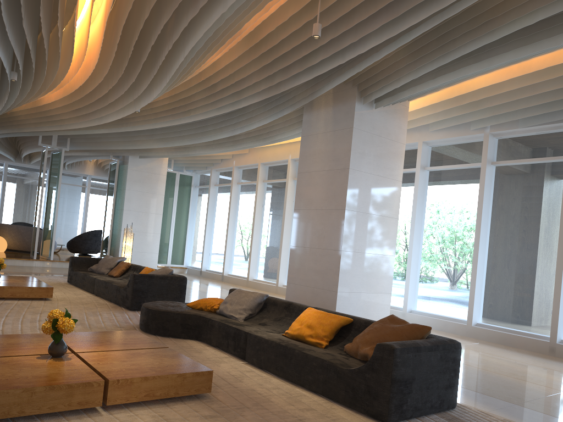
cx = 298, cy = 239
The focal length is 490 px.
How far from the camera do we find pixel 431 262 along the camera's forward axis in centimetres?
924

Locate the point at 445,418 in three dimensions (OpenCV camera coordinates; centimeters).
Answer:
(114, 140, 378)

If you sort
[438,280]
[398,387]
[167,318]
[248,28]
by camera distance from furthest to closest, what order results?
[438,280] > [248,28] > [167,318] > [398,387]

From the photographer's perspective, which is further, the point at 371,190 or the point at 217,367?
the point at 371,190

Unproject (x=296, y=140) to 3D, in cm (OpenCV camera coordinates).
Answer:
(-4, -249, 1234)

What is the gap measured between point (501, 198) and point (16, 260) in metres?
12.3

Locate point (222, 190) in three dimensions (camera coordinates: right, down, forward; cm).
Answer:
(-241, -156, 1557)

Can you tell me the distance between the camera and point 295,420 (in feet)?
11.3

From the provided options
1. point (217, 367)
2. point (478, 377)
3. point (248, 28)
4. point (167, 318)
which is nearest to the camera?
point (217, 367)

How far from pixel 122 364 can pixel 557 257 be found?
6343mm

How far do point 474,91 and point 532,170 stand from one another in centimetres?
159

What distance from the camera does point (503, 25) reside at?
4750 millimetres

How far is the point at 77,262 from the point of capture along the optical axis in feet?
33.7

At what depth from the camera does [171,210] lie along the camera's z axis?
1629 cm

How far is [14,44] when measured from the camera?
22.2 ft

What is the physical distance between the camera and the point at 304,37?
593 cm

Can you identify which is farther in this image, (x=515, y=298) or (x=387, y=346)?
(x=515, y=298)

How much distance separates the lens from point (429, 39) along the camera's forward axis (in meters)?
5.63

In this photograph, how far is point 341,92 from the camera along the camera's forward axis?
765 cm

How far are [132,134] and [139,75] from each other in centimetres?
464

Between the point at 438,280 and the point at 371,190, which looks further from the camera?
the point at 438,280

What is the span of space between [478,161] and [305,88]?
343 centimetres

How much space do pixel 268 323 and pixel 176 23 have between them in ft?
12.4
